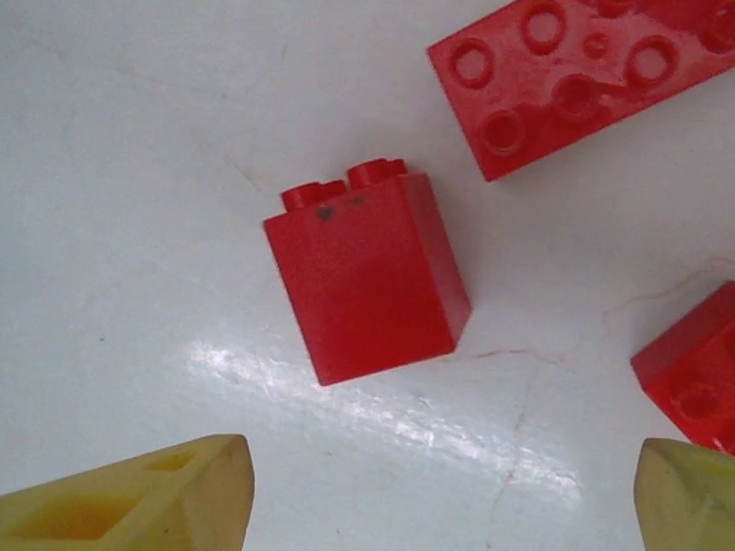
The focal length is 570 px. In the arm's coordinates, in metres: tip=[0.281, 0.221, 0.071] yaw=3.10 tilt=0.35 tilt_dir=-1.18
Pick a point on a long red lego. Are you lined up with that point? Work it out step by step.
Long red lego: pixel (666, 9)
Where the gripper would land: (477, 358)
Offset right in the picture ≈ 0.038 m
Offset up in the picture ≈ 0.080 m
Picture right, in the arm's axes = (cos(yaw), sin(yaw)) = (cos(3.10), sin(3.10)) = (-0.999, 0.042)
Picture up, in the arm's axes = (-sin(yaw), cos(yaw)) = (-0.042, -0.999)
Move = offset right × picture right + offset up × picture up = 0.038 × (-0.999, 0.042) + 0.080 × (-0.042, -0.999) = (-0.041, -0.078) m
Target = tip + move = (0.281, 0.221) + (-0.041, -0.078) = (0.240, 0.143) m
Length of the move = √((-0.041)² + (-0.078)²) = 0.088 m
Lined up (within 0.02 m)? 0.088 ≥ 0.02, so no
